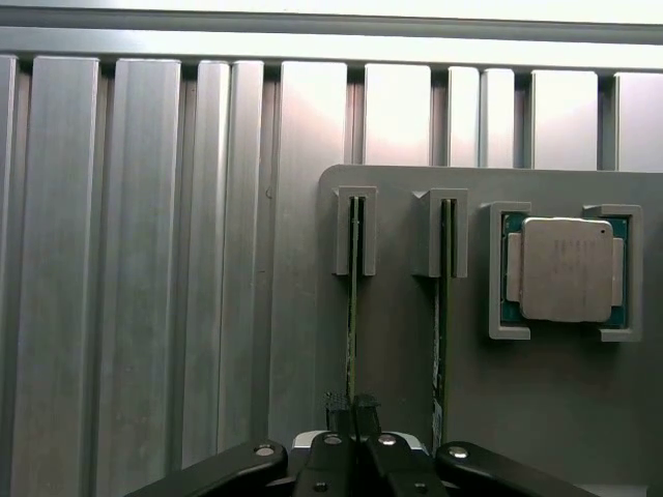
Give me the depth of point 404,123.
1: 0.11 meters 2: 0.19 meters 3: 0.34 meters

2

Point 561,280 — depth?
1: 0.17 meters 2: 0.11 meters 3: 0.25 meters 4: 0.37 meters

1

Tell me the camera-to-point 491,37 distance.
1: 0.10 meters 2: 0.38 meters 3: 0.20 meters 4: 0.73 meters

3

